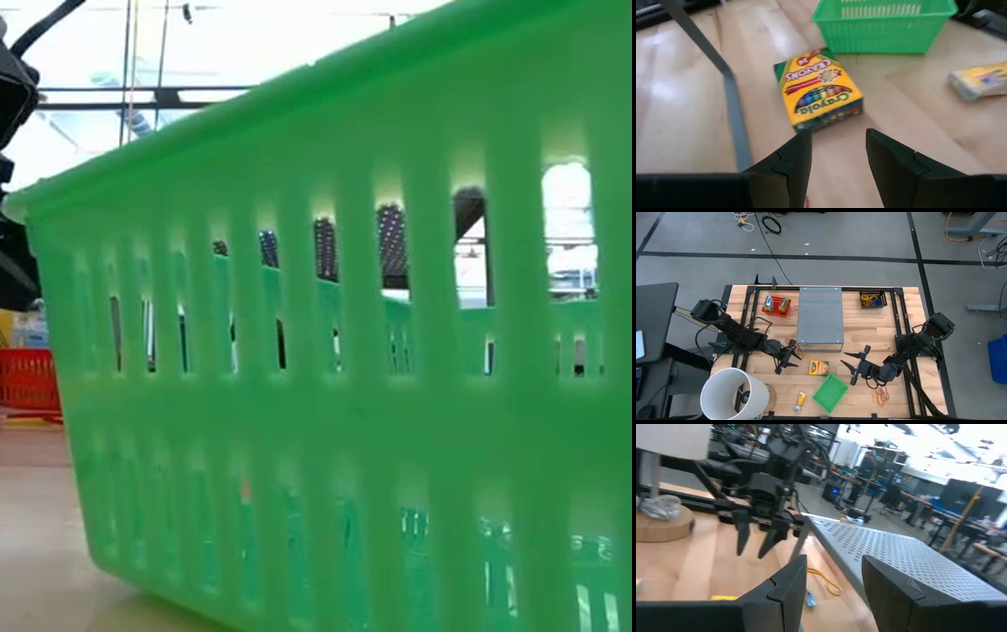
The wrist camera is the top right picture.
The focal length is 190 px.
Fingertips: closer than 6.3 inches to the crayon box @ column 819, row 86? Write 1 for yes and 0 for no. 1
